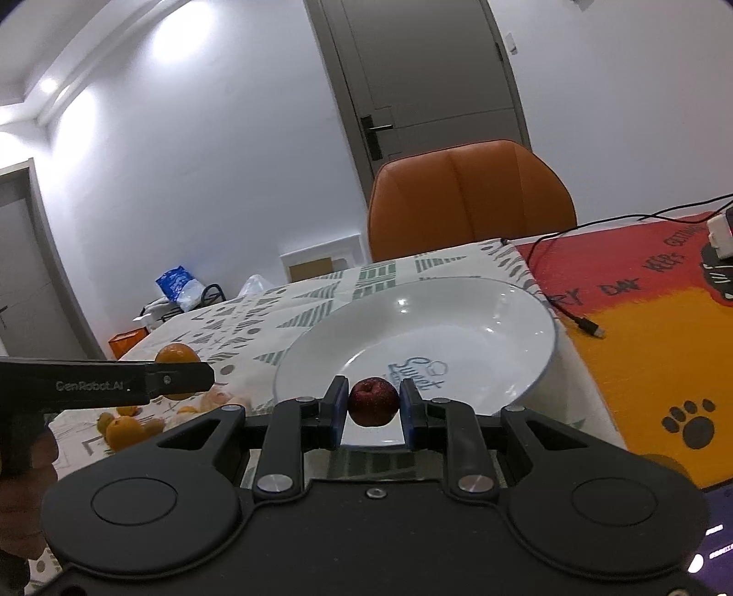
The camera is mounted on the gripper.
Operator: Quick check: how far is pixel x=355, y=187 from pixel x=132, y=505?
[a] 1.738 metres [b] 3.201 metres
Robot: a
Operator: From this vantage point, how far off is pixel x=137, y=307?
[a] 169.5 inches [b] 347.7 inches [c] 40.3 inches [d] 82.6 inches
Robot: d
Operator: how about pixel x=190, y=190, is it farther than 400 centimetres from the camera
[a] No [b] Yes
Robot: a
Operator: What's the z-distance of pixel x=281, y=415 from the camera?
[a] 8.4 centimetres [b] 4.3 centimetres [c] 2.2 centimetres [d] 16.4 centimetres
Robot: a
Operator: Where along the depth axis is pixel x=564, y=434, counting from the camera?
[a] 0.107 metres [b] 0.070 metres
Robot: b
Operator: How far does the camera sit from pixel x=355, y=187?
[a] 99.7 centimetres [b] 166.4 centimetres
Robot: b
